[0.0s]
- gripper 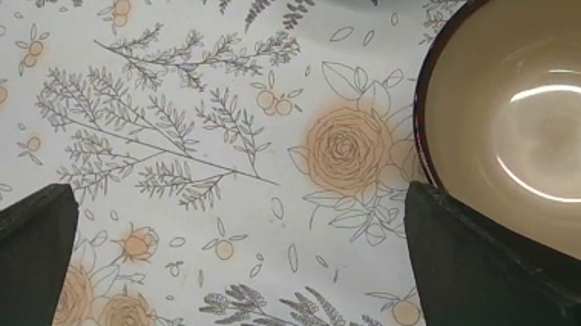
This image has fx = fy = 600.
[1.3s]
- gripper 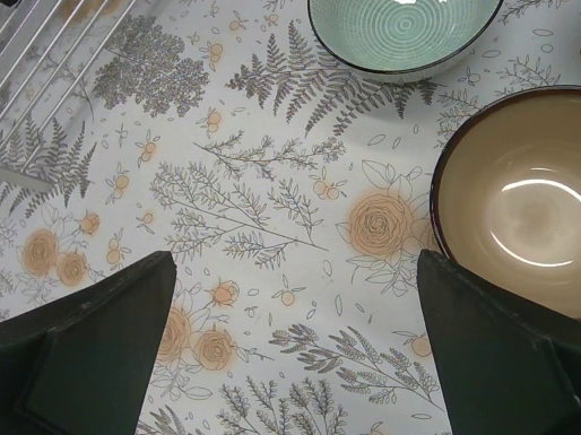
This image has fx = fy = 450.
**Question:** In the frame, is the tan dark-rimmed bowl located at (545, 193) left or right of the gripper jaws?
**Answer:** right

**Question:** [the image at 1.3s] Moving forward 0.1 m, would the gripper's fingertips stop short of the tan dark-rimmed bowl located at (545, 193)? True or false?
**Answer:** false

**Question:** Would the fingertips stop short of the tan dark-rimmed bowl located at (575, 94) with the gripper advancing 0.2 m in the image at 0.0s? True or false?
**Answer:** false

